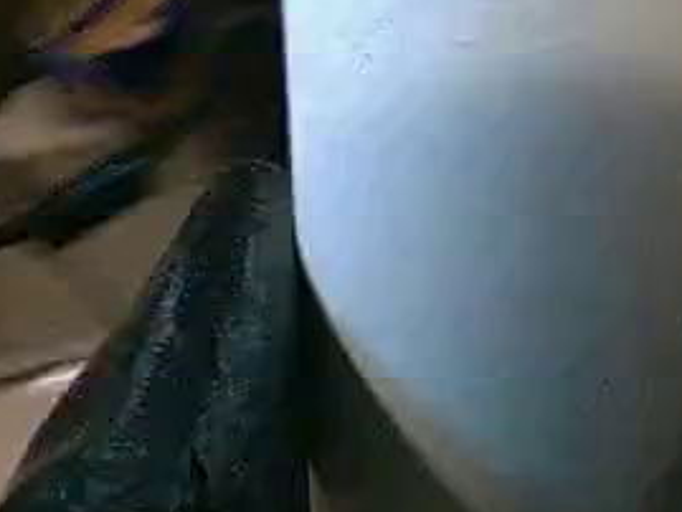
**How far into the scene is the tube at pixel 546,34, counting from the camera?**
Around 0.065 m.

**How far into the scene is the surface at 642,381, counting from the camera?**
Around 0.078 m.

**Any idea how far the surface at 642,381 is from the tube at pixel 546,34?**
Around 0.030 m.

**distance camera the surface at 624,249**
Around 0.072 m.

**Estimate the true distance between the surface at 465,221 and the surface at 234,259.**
Around 0.022 m.

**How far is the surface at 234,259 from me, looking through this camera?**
Around 0.085 m.

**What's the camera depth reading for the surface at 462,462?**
Around 0.083 m.

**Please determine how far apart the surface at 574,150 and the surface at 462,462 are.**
Around 0.028 m.

